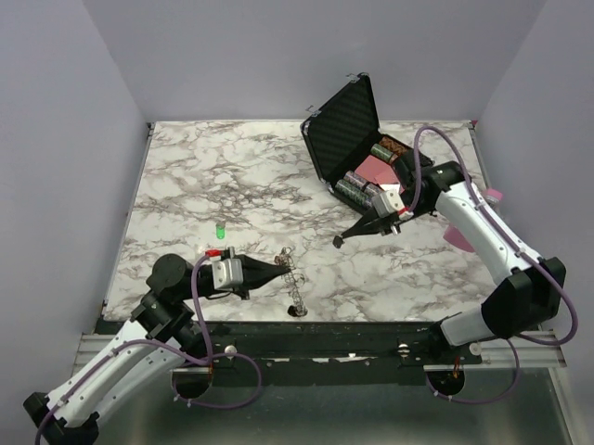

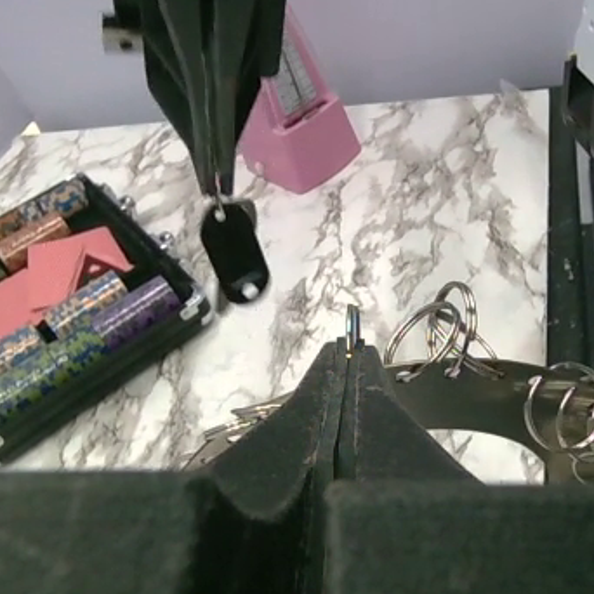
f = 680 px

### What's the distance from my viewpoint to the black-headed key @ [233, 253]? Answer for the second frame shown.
27.8 centimeters

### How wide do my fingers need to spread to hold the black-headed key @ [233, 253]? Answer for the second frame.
2.1 centimeters

